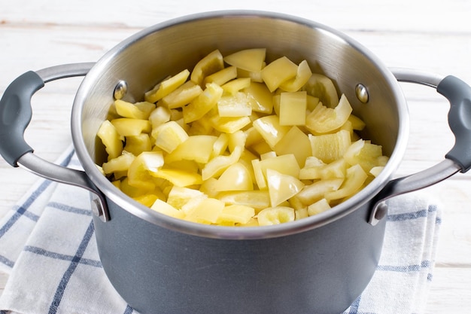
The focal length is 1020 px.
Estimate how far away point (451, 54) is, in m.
0.934
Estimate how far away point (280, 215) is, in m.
0.662
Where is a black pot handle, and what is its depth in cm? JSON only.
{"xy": [451, 157], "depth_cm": 63.4}
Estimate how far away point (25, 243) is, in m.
0.758
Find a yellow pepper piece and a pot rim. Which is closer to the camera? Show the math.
Yellow pepper piece: pixel (193, 149), depth: about 70.2 cm
Pot rim: pixel (223, 229), depth: about 59.0 cm
Comparison: 59.0 < 70.2
Closer: pot rim
